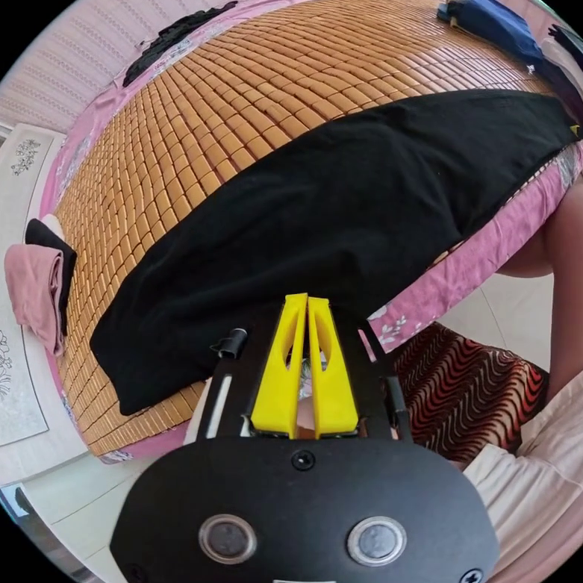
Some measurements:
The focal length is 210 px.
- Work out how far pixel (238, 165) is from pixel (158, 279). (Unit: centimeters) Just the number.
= 22.1
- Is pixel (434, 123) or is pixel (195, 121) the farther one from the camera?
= pixel (195, 121)
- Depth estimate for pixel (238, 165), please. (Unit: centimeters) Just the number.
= 29.7
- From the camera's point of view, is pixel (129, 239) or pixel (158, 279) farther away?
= pixel (129, 239)
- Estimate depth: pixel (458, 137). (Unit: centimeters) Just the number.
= 20.2
